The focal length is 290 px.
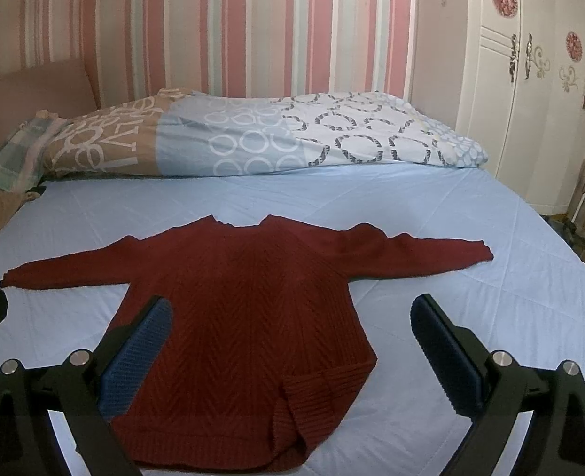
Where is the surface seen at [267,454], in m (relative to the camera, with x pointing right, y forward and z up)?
(-0.028, 0.271, -0.256)

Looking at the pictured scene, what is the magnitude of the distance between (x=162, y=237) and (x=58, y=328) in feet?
1.042

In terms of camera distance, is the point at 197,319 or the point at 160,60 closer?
the point at 197,319

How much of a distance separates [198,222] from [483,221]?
766 millimetres

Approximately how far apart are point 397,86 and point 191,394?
6.409 ft

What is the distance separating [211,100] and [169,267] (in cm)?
94.0

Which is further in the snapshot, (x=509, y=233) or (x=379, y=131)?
(x=379, y=131)

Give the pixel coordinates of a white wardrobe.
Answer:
(538, 80)

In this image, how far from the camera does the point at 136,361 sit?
0.080 m

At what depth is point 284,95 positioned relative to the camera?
5.414 feet

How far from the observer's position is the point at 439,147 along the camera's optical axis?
3.171 feet

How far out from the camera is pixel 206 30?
1368 millimetres

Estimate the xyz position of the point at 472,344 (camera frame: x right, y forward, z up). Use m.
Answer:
(0.058, 0.077, -0.036)

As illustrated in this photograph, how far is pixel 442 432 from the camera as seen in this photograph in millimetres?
282

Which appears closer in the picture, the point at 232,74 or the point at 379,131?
the point at 379,131

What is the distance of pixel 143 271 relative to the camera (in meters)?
0.518

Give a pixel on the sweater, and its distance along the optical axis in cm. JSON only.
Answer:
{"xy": [251, 329], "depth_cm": 42.7}

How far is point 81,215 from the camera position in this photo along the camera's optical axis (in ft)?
2.251

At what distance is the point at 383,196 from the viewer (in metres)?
0.797
